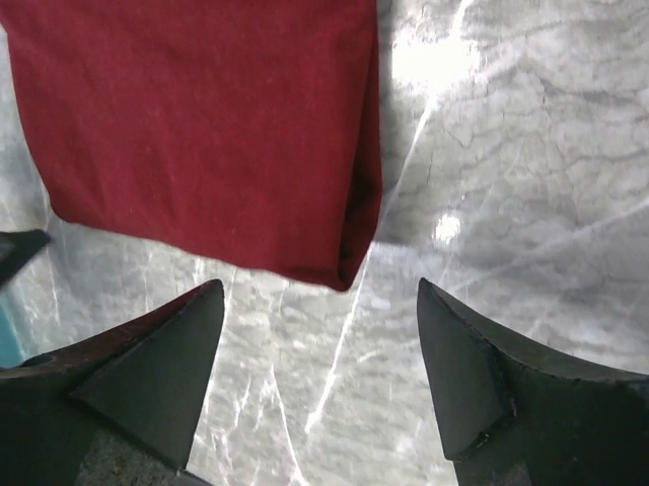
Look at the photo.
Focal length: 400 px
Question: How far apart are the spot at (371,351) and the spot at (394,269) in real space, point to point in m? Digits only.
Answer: 0.050

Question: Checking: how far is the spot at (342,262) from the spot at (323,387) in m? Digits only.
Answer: 0.090

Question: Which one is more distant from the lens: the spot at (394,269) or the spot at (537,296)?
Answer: spot at (394,269)

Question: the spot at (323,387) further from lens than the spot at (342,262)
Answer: Yes.

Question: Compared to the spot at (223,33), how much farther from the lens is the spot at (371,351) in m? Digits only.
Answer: 0.030

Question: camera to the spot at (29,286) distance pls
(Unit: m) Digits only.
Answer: 0.399

